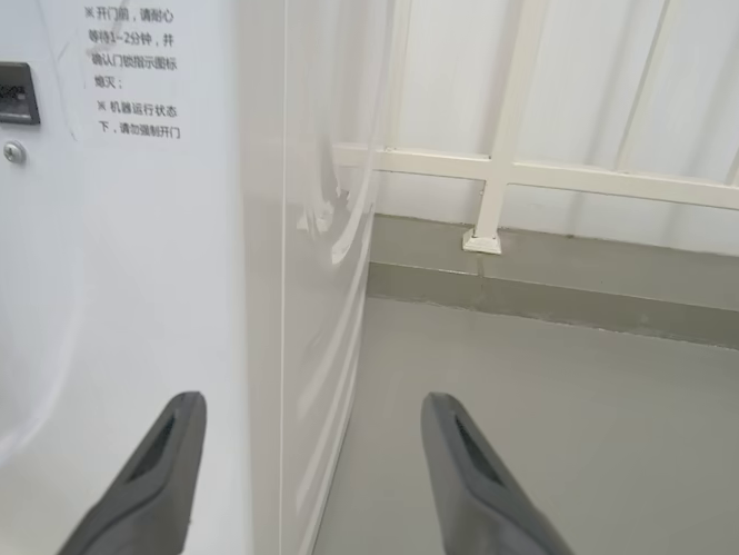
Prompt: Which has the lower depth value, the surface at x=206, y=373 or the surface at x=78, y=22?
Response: The surface at x=78, y=22

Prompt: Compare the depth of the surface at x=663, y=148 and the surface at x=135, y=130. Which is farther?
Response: The surface at x=663, y=148

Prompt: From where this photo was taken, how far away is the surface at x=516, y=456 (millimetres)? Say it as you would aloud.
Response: Seven hundred thirty-six millimetres

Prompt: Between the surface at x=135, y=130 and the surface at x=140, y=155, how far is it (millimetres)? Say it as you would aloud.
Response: Eight millimetres

